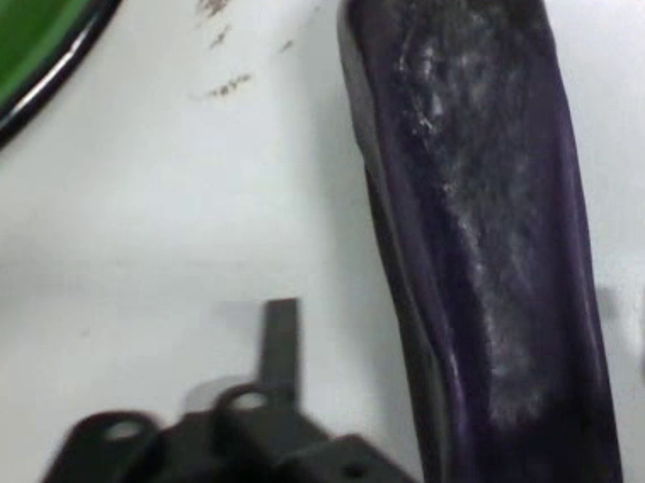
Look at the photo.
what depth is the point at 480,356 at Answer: 19 cm
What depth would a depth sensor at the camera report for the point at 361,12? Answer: 20 cm
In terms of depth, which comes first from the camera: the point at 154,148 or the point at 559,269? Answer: the point at 559,269
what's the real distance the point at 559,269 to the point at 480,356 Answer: 2 cm
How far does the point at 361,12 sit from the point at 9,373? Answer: 10 cm
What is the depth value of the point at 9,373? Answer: 21 cm
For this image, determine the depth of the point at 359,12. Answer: 20 cm
